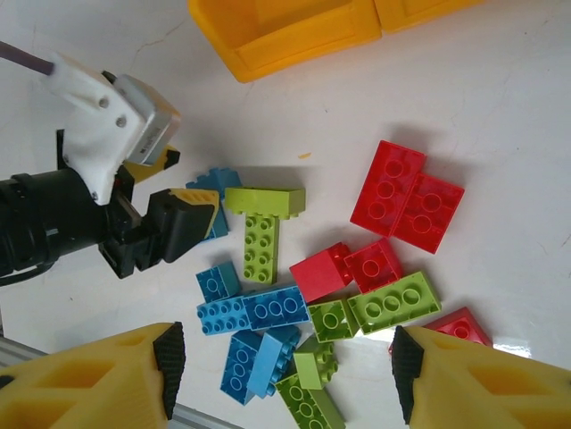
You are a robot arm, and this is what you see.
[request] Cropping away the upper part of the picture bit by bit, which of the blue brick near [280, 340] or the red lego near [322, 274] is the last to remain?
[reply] the blue brick
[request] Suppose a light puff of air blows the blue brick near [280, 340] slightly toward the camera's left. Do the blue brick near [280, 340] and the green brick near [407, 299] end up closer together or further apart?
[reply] further apart
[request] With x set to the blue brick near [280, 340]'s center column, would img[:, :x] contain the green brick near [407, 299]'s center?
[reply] no
